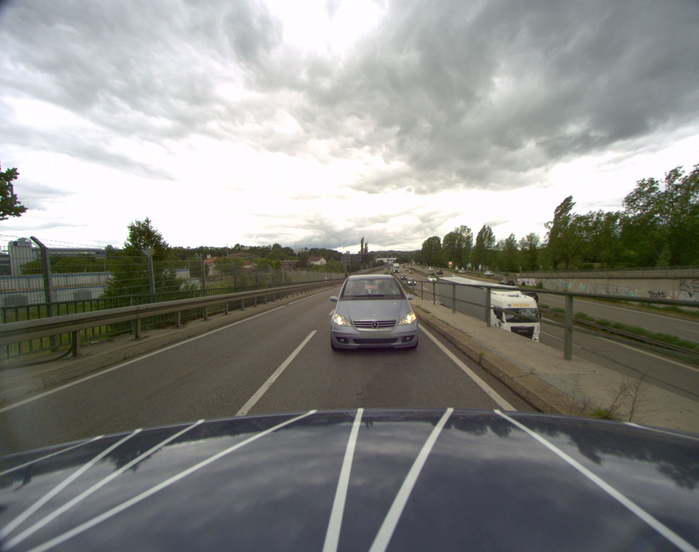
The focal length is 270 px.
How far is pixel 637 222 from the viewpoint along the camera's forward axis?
139ft

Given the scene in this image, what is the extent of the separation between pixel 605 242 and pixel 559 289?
35.1 feet

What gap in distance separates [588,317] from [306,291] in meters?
25.5

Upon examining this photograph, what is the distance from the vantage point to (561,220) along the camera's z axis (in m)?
64.2

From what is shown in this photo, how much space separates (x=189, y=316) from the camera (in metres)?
9.46

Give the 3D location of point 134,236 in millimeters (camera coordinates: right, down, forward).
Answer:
(-8550, -1548, 10993)

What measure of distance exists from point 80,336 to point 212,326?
3.69 m

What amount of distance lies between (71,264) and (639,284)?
4968cm

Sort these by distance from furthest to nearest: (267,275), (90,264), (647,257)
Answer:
1. (647,257)
2. (267,275)
3. (90,264)

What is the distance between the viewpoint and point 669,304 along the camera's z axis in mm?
28487

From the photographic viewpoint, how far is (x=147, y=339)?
23.3 ft

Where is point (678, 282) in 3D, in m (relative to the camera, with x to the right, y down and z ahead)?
(36.15, 0.71, 27.59)

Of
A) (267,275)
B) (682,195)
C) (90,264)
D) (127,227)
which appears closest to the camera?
(90,264)

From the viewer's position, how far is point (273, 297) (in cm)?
1748

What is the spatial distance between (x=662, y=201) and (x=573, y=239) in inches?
464

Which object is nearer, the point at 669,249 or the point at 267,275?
the point at 267,275

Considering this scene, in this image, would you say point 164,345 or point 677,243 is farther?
point 677,243

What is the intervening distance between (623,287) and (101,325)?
50.5 m

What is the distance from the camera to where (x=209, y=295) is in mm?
10702

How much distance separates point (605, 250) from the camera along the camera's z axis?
43.6m

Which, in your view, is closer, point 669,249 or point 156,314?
point 156,314

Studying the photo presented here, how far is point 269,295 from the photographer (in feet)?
47.9

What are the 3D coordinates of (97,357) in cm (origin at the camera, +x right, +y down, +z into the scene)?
(-511, 165, 563)
